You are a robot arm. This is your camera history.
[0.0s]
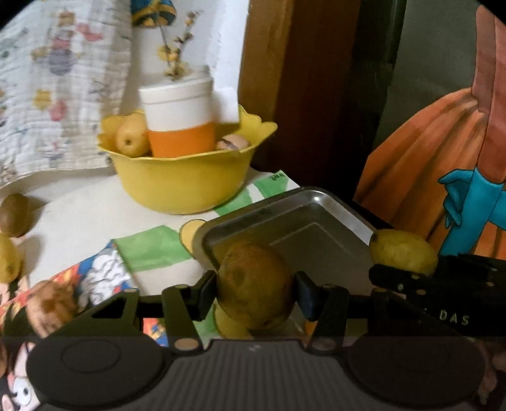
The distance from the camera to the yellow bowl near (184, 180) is 8.4 in.
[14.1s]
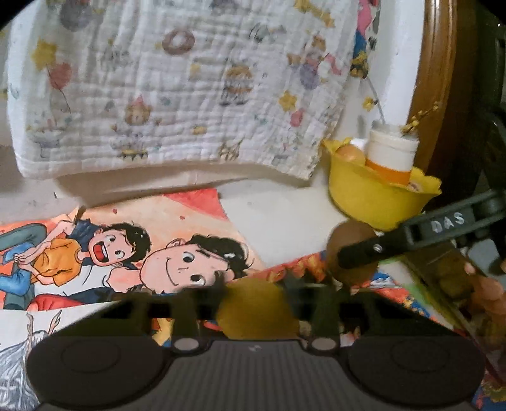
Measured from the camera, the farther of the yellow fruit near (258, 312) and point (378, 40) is point (378, 40).
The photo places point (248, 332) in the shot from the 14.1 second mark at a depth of 4.8 in.
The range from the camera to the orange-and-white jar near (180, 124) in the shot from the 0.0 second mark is 8.4 in.
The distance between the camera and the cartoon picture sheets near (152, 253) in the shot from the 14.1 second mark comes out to 9.4 in.
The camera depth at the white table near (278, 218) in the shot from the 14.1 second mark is 13.1 in.
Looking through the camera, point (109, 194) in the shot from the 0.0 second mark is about 11.3 in away.
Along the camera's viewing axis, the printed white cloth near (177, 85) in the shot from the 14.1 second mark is 8.6 in out.
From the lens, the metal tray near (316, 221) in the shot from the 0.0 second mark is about 11.4 in away.
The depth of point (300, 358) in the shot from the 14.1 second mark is 2.1 in.
